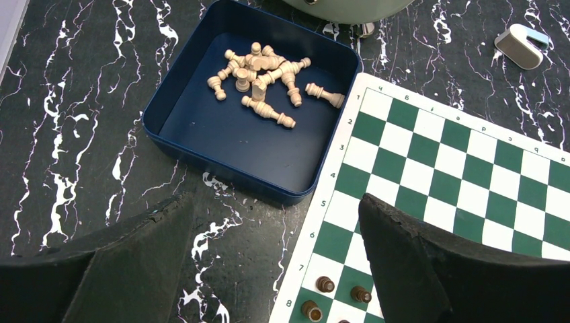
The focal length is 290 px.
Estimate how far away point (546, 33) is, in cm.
44.0
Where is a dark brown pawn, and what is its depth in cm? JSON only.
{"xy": [361, 295], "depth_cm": 28.6}
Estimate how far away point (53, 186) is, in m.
0.307
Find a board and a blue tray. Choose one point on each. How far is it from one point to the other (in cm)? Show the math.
Board: at (476, 178), depth: about 35.8 cm
Blue tray: at (208, 131), depth: about 34.0 cm
Difference in the image plane: about 33.2 cm
Depth difference = 35.8 - 34.0 = 1.8 cm
Distance = sqrt(difference in the image plane^2 + depth difference^2) = sqrt(33.2^2 + 1.8^2) = 33.2 cm
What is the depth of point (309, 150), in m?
0.345
